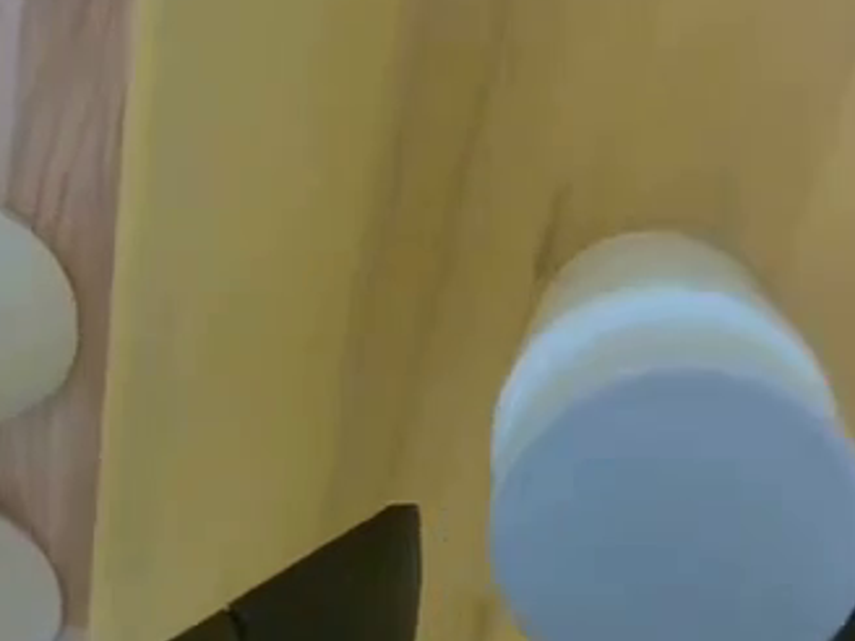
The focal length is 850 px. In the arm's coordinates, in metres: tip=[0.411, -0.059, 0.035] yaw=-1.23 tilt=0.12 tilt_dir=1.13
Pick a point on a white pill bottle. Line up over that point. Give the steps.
White pill bottle: pixel (676, 530)
Where the gripper would land: (615, 533)
Gap right in the picture ~ 0.004 m
Gap up in the picture ~ 0.014 m
Picture right, in the arm's axes = (cos(yaw), sin(yaw)) = (cos(-1.23), sin(-1.23)) = (0.334, -0.942)
Picture up, in the arm's axes = (-sin(yaw), cos(yaw)) = (0.942, 0.334)
Move = gap right * picture right + gap up * picture up = 0.004 * (0.334, -0.942) + 0.014 * (0.942, 0.334) = (0.015, 0.001) m
New position = tip + move = (0.411, -0.059) + (0.015, 0.001) = (0.426, -0.058) m
Length of the move = sqrt(0.015**2 + 0.001**2) = 0.015 m
Already lined up (within 0.02 m)? 0.015 < 0.02, so yes
